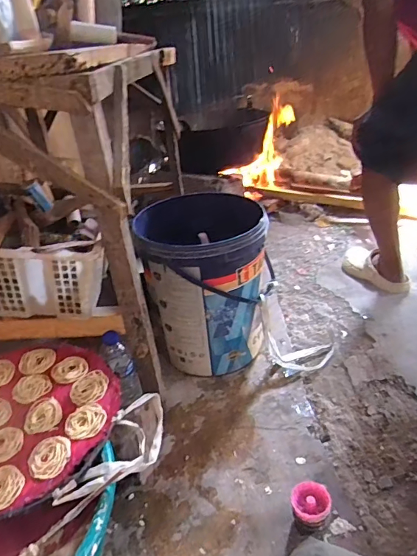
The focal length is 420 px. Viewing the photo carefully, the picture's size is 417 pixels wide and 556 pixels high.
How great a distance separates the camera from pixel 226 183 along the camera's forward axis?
1.863m

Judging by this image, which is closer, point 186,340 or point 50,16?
point 50,16

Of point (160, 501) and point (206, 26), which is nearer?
point (160, 501)

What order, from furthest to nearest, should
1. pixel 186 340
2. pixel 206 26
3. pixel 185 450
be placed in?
pixel 206 26 → pixel 186 340 → pixel 185 450

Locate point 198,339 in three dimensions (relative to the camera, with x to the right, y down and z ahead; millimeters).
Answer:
(-24, 146, 1006)

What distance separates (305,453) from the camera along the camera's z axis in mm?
852

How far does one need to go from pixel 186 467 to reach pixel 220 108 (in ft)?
6.030

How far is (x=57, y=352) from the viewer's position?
0.897 m

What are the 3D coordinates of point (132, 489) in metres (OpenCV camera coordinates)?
(-0.147, 0.411, 0.825)

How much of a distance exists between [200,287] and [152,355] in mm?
181

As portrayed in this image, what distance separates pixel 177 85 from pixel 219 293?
1779 mm

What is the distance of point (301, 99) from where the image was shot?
8.307ft

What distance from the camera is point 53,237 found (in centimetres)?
97.2

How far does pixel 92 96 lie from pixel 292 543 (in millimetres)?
787

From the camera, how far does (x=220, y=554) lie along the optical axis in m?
0.706

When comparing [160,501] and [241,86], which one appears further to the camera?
[241,86]

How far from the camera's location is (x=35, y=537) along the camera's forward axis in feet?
2.061

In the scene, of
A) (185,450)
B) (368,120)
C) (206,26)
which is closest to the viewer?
(185,450)

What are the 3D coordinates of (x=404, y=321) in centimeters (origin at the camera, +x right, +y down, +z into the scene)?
(55.1, 12.3, 119.1)

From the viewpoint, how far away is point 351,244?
161.7 cm

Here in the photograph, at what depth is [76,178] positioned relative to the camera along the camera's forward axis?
69.9 centimetres

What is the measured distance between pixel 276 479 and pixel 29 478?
0.444 metres

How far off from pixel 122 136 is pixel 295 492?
693 millimetres
